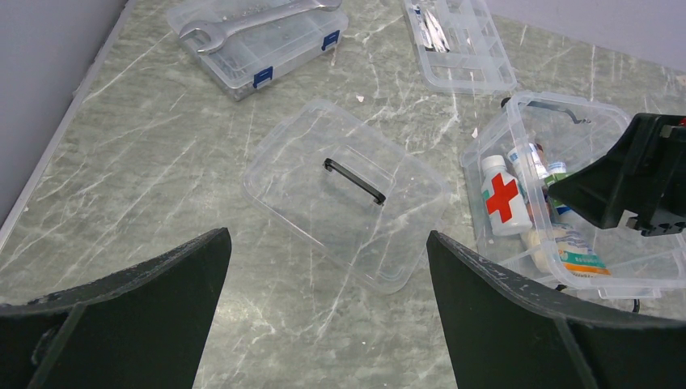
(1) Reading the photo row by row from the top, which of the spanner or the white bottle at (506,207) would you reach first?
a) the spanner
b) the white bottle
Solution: a)
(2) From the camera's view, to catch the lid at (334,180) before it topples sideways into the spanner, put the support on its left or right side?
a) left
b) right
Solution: a)
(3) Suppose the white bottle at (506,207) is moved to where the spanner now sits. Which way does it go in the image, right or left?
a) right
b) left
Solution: b)
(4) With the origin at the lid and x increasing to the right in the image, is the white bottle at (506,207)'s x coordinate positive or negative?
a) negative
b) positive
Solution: b)
